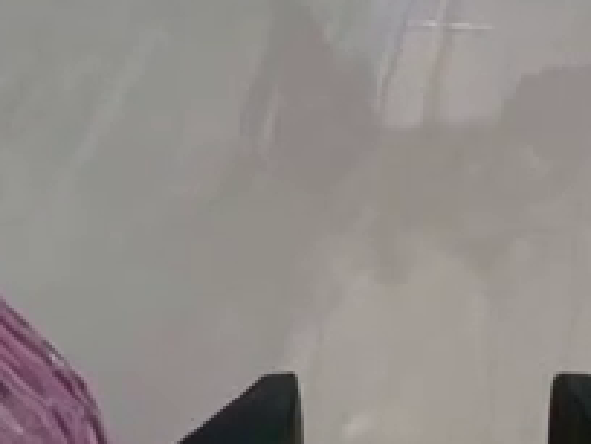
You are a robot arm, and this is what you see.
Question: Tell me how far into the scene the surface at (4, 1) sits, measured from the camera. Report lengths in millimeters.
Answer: 414 mm

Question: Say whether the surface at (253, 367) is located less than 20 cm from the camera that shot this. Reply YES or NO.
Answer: NO

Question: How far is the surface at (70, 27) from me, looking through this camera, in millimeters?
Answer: 393 mm

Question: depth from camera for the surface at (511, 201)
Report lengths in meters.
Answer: 0.295 m

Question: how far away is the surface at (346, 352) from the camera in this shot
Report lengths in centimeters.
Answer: 25.8 cm

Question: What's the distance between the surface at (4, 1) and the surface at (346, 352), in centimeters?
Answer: 24.7 cm

